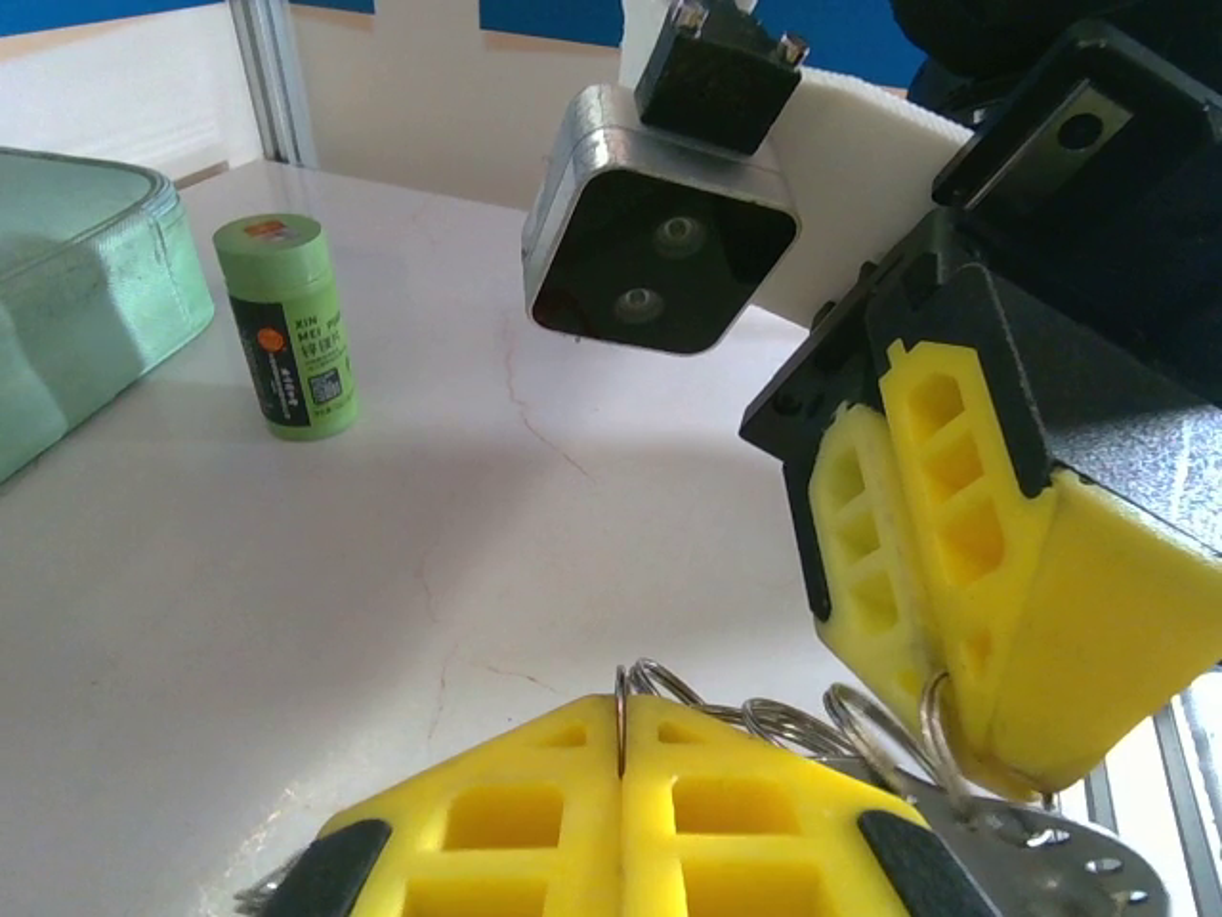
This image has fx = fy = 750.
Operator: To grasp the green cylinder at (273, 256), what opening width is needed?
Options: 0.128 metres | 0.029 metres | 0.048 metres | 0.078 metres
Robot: 0.048 metres
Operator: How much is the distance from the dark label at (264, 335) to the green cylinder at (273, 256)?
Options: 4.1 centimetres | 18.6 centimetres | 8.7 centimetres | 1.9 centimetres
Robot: 4.1 centimetres
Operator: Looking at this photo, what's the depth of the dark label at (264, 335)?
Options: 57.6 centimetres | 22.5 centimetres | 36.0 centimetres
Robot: 36.0 centimetres
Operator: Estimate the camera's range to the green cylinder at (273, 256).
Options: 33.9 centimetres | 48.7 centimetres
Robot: 33.9 centimetres
